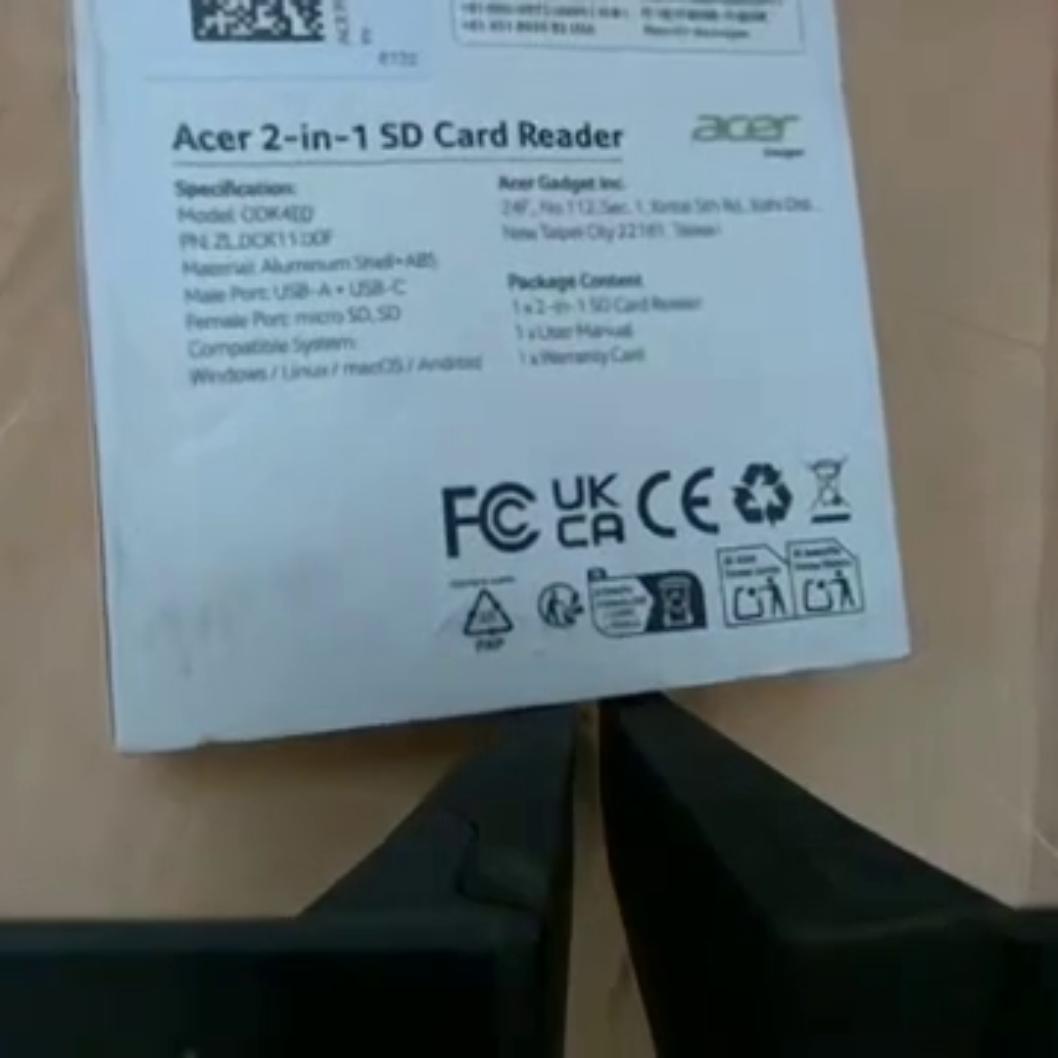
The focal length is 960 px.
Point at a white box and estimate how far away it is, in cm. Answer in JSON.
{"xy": [489, 412], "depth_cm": 8.7}
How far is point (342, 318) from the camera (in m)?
0.086
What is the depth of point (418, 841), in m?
0.068
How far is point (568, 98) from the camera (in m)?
0.091
